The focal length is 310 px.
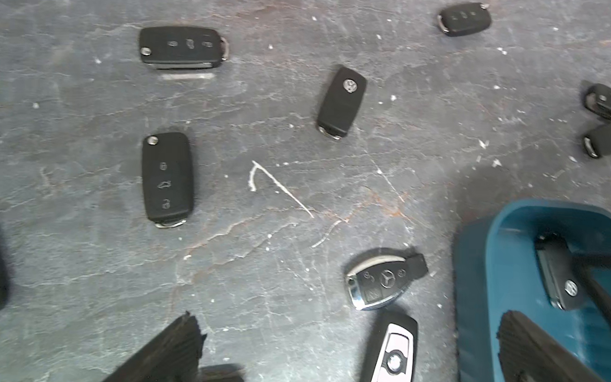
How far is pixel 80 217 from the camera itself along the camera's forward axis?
25.9cm

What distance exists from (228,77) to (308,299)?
19.8 cm

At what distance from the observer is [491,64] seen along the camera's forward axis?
1.107 feet

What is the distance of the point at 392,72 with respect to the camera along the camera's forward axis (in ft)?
1.036

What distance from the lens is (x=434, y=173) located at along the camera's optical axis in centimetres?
30.1

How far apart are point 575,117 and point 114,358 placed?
515 mm

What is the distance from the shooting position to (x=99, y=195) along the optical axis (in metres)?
0.263

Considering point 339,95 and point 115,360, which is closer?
point 115,360

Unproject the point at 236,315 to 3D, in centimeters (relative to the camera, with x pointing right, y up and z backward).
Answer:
(-5.0, -8.8, -25.8)

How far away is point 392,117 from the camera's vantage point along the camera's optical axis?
30.7 centimetres

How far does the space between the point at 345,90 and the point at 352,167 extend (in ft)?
0.225

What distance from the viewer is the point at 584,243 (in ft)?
0.922

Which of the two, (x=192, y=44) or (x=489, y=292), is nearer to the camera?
(x=489, y=292)

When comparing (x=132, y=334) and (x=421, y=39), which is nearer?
(x=132, y=334)

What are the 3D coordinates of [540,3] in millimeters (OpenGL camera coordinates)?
(327, 244, -369)

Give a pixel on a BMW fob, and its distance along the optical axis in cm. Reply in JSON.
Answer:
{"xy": [389, 366], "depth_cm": 24.8}

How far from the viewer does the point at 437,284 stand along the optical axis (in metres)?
0.281

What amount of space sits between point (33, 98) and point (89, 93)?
0.037 meters
